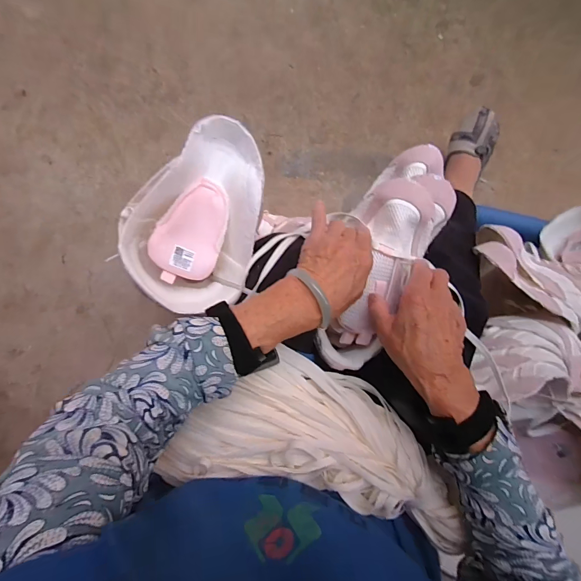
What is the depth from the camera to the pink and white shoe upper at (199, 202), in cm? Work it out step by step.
Edge pixels: (200, 119), (200, 313)
True size across the view ≈ 22.9 cm
Apparent size = 313 - 119 = 194 px
Focal length ≈ 360 px
Depth = focal length · true size / apparent size = 360 · 22.9 / 194 = 42.5 cm
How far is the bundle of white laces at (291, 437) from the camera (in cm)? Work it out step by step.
Edge pixels: (159, 456), (464, 532)
True size across the view ≈ 34.0 cm
Apparent size = √((464 - 159)² + (532 - 456)²) = 314 px
Depth = focal length · true size / apparent size = 360 · 34.0 / 314 = 39.0 cm
